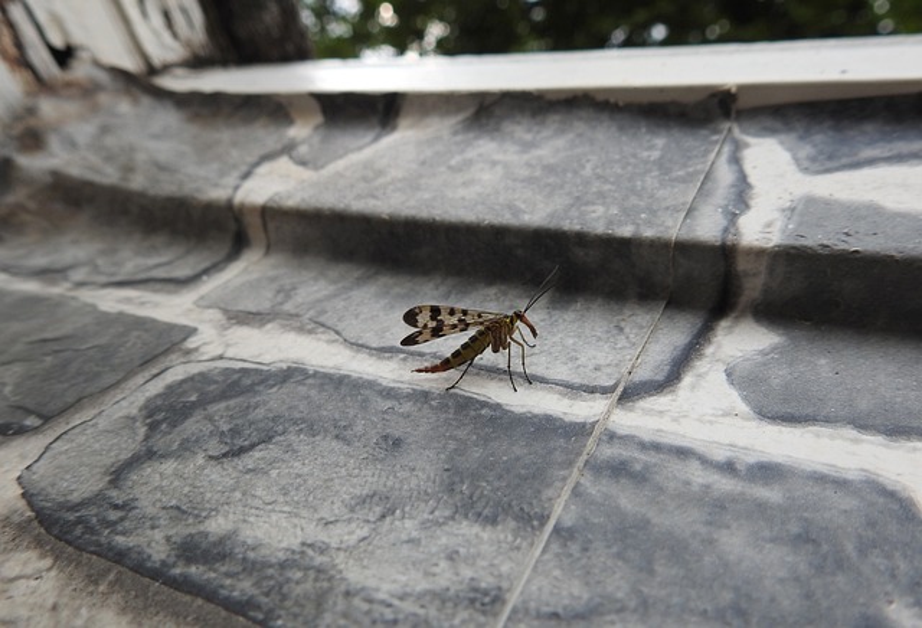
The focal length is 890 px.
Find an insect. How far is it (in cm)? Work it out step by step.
Position in the image: (481, 337)
Opposite edges: (401, 342), (533, 326)
Size in the image = sqrt((533 - 401)^2 + (342 - 326)^2) = 133 px
Physical size ≈ 1.6 cm
Distance from the camera = focal length * physical size / size in the image = 890 * 1.6 / 133 = 10.7 cm
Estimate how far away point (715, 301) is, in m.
0.108
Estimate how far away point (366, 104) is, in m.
0.155
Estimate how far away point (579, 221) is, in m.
0.114
